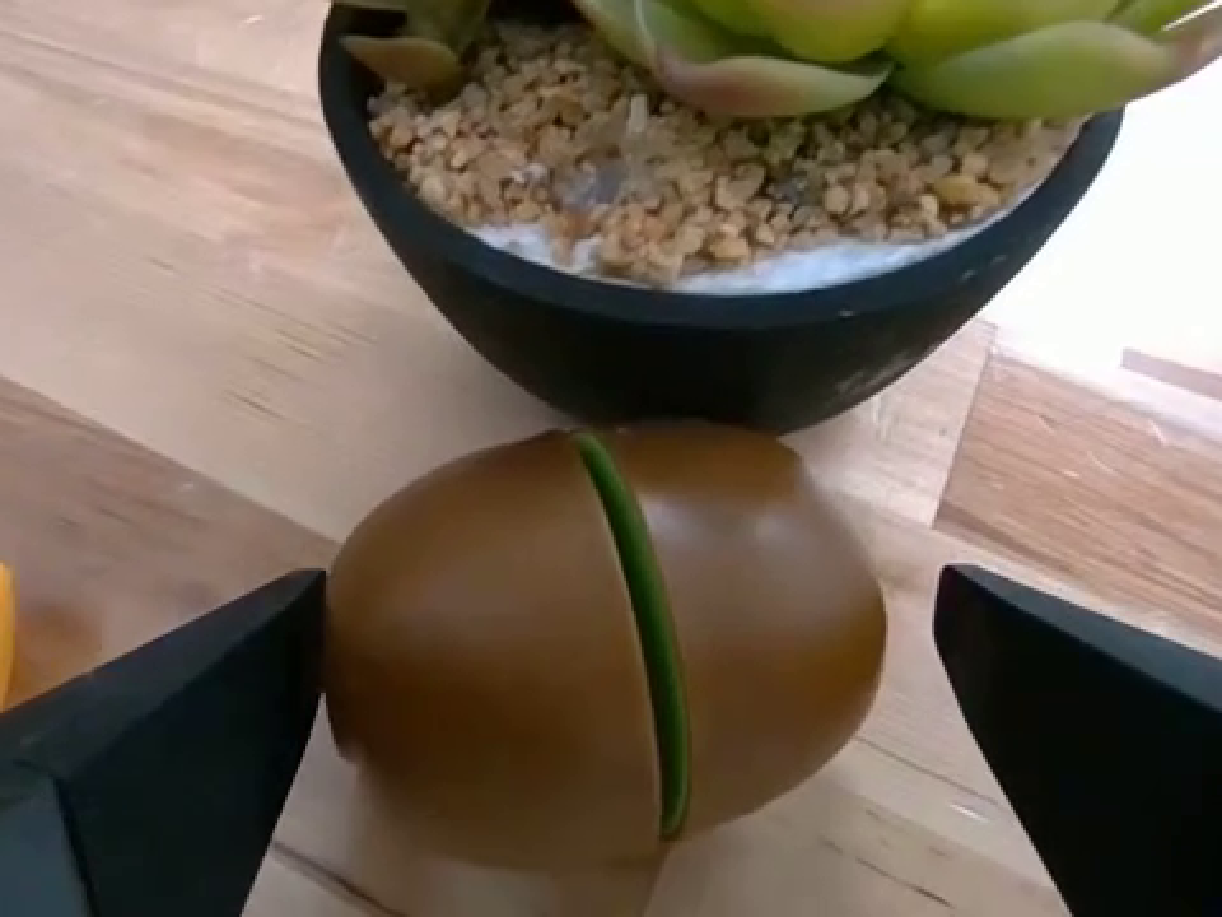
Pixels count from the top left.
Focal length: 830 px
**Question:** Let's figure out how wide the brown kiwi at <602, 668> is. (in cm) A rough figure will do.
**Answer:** About 6 cm

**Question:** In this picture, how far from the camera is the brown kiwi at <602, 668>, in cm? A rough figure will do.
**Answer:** About 8 cm

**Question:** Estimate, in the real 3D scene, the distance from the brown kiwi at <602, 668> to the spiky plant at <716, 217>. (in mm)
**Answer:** About 47 mm

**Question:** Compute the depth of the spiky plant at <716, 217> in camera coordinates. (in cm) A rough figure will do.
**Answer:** About 8 cm

